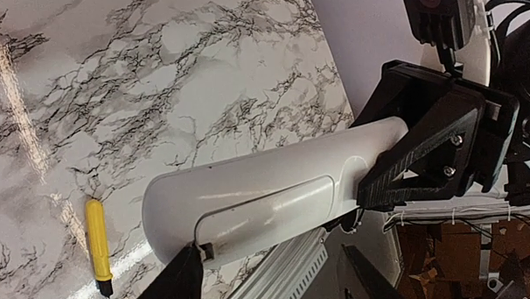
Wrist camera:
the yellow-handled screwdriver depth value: 24.1 cm
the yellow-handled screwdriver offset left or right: Left 16.7 cm
